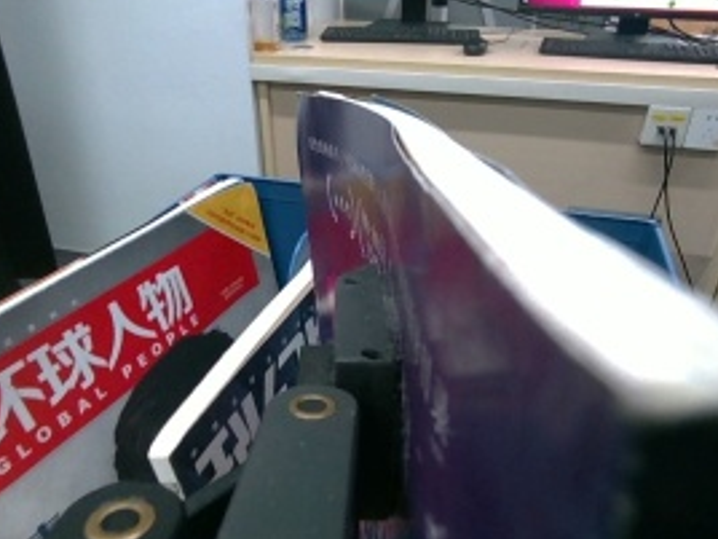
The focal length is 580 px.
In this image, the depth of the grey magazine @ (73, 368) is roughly 10.1 inches.
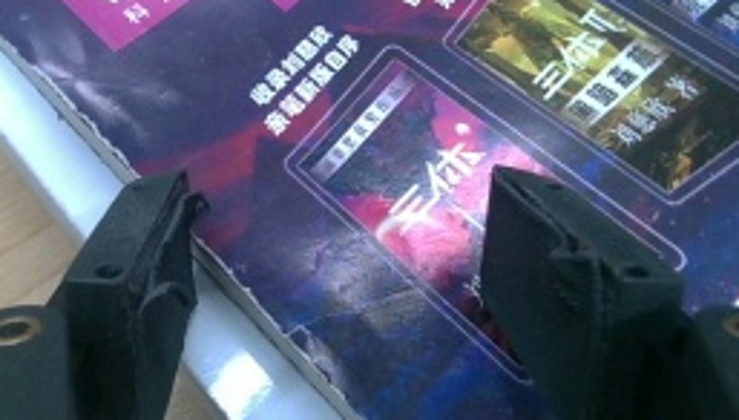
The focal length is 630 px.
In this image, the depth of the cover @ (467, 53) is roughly 5.1 inches.
